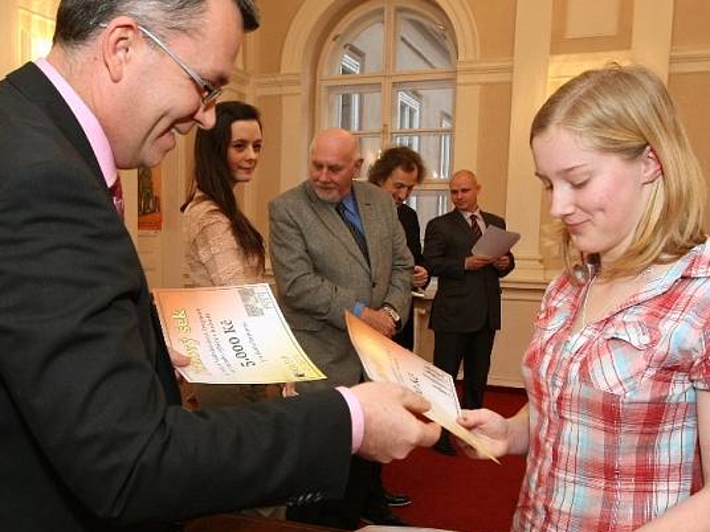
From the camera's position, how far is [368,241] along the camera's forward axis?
2.84 metres

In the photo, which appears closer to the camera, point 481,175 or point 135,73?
point 135,73

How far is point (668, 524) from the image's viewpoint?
88cm

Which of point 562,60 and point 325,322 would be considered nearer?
point 325,322

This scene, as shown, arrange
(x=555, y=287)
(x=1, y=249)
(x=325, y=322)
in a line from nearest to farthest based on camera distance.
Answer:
1. (x=1, y=249)
2. (x=555, y=287)
3. (x=325, y=322)

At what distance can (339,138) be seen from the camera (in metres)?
2.66

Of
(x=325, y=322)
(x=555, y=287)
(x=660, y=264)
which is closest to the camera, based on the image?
(x=660, y=264)

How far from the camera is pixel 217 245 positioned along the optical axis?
2336 millimetres

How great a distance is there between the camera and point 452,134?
6.97 m

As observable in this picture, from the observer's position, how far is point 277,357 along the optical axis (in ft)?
3.70

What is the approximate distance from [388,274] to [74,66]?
7.18 ft

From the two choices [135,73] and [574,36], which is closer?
[135,73]

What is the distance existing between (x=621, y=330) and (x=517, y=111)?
217 inches

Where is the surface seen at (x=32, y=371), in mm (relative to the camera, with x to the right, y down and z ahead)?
(-296, 97, 641)

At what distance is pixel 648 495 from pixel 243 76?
6.55 m

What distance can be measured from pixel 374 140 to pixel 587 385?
6.48 m

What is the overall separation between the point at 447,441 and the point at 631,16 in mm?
3884

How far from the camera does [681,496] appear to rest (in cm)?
96

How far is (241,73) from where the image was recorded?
6.93 meters

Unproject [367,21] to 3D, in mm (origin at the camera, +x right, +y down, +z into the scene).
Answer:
(126, -2461, 7321)

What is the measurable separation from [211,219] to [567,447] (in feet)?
5.27

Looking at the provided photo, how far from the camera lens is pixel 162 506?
2.25 ft

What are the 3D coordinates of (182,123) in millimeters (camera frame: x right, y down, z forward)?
(-224, -184, 928)
